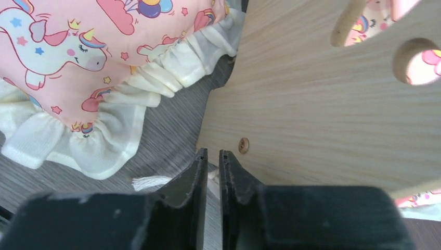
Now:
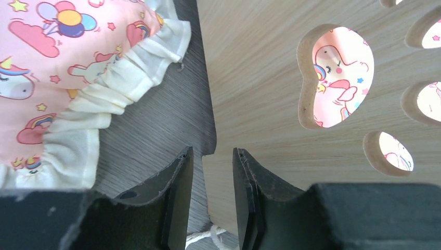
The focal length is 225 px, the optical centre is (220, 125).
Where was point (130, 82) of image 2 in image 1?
[185, 66]
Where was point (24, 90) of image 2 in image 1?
[97, 63]
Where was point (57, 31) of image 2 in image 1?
[136, 9]
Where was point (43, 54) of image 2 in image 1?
[120, 31]
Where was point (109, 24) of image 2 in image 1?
[183, 9]
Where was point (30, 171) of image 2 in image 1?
[83, 135]
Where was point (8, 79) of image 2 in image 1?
[87, 51]
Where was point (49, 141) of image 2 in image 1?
[102, 109]
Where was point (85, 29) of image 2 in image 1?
[161, 11]
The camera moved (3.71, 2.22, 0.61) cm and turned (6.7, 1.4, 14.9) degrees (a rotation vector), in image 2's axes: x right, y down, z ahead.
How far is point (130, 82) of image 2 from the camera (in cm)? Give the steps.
Same point in image 1: (185, 66)
Lens distortion: small
Without the rotation = (185, 66) rotated by (-6.7, -1.4, -14.9) degrees = (170, 104)
Disparity in x = 170 - 130 = 40 px
Pixels from centre = 170 - 220 = -50 px
Depth = (focal length * move right - pixels from centre * move ahead) / disparity = (225 * 3.71 - (-50) * 0.61) / 40 = (834.75 - (-30.5)) / 40 = 865.25 / 40 = 21.6 cm
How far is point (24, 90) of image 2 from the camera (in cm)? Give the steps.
Same point in image 1: (97, 63)
Lens distortion: small
Without the rotation = (97, 63) rotated by (-6.7, -1.4, -14.9) degrees = (83, 124)
Disparity in x = 83 - 24 = 59 px
Pixels from centre = 83 - 220 = -137 px
Depth = (focal length * move right - pixels from centre * move ahead) / disparity = (225 * 3.71 - (-137) * 0.61) / 59 = (834.75 - (-83.57)) / 59 = 918.32 / 59 = 15.6 cm
